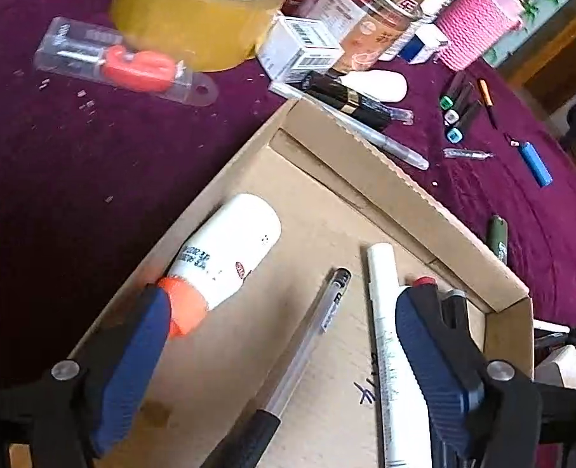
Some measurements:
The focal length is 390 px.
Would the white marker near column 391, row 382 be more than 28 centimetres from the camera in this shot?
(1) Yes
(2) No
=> (2)
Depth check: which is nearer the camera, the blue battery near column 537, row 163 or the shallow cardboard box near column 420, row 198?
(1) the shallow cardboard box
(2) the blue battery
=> (1)
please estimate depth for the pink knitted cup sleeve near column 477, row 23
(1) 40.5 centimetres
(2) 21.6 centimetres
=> (1)
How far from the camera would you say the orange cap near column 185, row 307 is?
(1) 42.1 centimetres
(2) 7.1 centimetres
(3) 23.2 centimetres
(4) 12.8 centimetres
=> (4)
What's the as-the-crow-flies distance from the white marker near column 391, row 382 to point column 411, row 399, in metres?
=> 0.013 metres
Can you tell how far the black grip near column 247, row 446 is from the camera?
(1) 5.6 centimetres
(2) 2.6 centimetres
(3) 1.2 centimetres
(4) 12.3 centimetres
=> (4)
